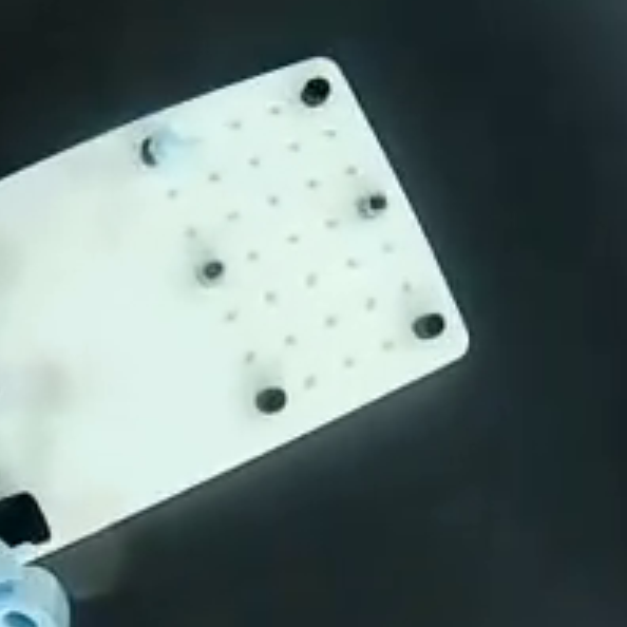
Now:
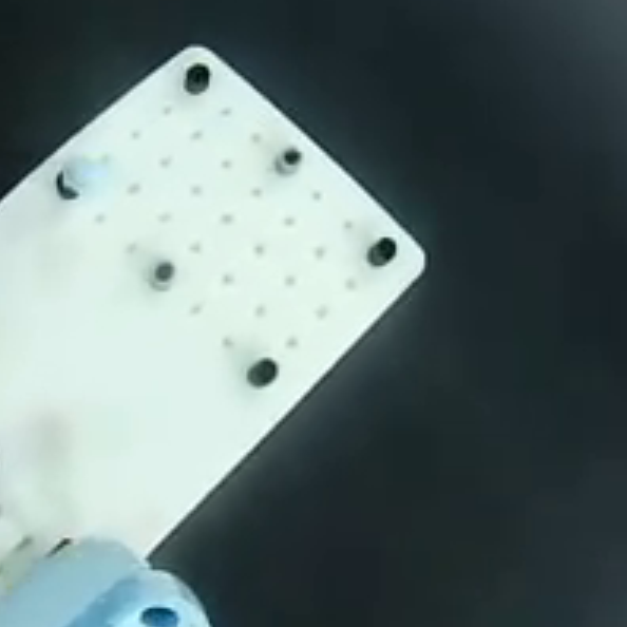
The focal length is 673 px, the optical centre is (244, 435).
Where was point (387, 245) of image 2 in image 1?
[437, 321]
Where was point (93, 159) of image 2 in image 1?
[184, 136]
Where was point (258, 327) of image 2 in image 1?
[283, 354]
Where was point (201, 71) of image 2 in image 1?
[321, 86]
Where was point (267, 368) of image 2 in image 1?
[277, 398]
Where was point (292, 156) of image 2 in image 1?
[378, 202]
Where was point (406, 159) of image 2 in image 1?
[487, 243]
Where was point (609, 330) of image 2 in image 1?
[617, 476]
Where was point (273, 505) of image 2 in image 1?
[235, 527]
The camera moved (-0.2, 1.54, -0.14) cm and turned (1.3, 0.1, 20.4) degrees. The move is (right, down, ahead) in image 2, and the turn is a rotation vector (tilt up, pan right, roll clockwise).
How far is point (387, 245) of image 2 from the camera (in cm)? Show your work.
Same point in image 1: (437, 321)
Lens distortion: too large to triangulate
Depth ≈ 29.4 cm
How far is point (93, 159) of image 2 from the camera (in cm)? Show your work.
Same point in image 1: (184, 136)
Lens distortion: too large to triangulate
Depth ≈ 28.4 cm
